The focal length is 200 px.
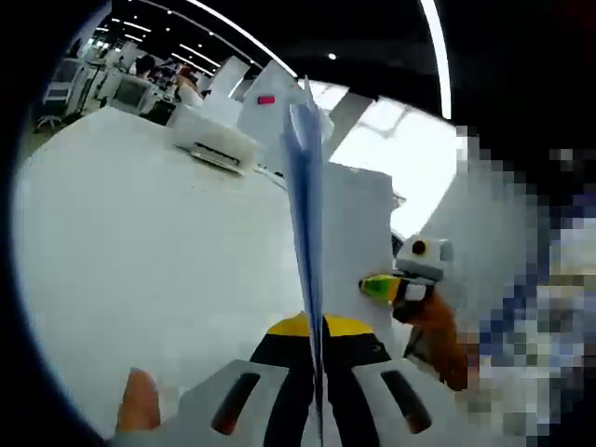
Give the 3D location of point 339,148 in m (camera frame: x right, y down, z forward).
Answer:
(0.427, -1.312, 3.210)

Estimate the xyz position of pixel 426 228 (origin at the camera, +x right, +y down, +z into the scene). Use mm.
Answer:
(1455, 52, 2286)

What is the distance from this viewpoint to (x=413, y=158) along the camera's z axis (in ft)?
8.234

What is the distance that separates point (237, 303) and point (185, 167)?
0.461 meters

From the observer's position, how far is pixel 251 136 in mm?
1115

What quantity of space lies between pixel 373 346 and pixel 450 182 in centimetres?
284.7

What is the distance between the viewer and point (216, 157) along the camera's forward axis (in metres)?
0.690

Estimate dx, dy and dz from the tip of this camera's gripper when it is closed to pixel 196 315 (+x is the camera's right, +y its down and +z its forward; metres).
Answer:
(-0.125, 0.047, 0.044)

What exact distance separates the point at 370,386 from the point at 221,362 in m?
0.164

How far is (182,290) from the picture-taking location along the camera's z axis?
0.598 feet

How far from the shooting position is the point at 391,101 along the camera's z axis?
2.766 m

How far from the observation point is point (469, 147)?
1.992 metres

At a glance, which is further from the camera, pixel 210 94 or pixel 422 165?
pixel 422 165

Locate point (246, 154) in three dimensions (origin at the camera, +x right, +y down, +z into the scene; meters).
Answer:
(-0.304, -0.314, 0.801)

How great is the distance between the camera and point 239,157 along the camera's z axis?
80.5 cm

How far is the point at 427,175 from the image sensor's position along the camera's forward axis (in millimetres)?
2366

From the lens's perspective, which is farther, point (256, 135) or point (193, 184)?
point (256, 135)

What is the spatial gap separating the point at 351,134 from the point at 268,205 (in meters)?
2.986

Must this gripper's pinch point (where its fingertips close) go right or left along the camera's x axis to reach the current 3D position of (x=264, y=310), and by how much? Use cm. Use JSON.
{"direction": "left", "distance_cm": 6.7}

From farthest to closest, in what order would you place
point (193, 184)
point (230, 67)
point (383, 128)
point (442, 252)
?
point (230, 67) → point (383, 128) → point (193, 184) → point (442, 252)

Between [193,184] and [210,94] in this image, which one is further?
[210,94]

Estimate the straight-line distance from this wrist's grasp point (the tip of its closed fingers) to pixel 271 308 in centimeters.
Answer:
16.4

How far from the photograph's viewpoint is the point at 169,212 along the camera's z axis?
27.3cm

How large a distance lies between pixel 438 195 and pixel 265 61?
474.3 cm

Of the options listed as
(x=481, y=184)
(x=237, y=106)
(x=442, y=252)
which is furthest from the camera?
(x=481, y=184)

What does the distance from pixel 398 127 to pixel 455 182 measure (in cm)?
128.4

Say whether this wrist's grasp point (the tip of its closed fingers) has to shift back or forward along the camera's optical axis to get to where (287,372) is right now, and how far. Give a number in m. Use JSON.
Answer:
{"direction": "back", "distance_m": 0.068}
